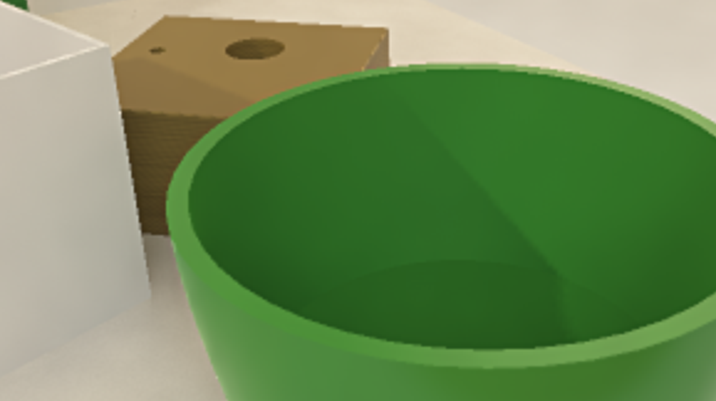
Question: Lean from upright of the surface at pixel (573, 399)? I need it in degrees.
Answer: 5

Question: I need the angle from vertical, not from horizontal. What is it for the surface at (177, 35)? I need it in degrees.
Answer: 90

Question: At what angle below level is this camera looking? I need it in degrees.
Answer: 30

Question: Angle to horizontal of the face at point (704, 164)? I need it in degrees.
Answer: 85

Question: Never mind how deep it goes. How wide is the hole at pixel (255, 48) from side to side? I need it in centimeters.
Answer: 2.1

